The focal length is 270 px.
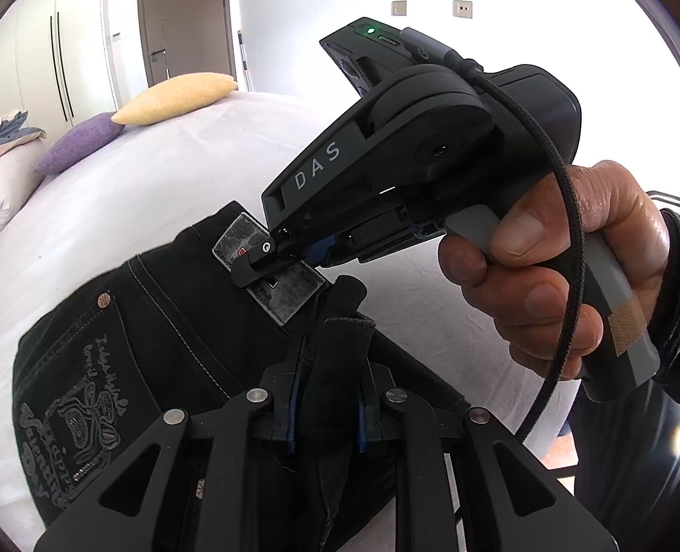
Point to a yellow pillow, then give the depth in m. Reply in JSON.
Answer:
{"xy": [174, 97], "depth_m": 0.606}

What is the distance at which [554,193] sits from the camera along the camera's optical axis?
6.3 centimetres

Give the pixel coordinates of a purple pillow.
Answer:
(81,141)

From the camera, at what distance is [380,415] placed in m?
0.07

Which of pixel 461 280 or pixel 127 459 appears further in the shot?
pixel 461 280

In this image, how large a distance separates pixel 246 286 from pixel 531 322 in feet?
0.49

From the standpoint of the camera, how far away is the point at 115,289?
0.507 feet

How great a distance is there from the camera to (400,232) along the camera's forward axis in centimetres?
12.6

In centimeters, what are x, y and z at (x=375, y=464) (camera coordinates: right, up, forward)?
(1.6, -7.9, 9.6)

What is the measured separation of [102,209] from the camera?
0.866 feet

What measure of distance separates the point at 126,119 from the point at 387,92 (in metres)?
0.95

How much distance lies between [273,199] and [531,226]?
93 mm

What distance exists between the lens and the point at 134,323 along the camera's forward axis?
0.462 ft

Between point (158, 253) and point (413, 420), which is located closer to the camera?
point (413, 420)

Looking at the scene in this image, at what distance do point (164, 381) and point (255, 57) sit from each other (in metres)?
3.08

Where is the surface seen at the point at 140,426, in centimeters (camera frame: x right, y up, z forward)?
(-10.7, -8.2, 10.3)

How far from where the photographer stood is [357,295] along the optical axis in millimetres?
148

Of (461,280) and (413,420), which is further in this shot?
(461,280)

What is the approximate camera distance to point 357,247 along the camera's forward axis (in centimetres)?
14.3
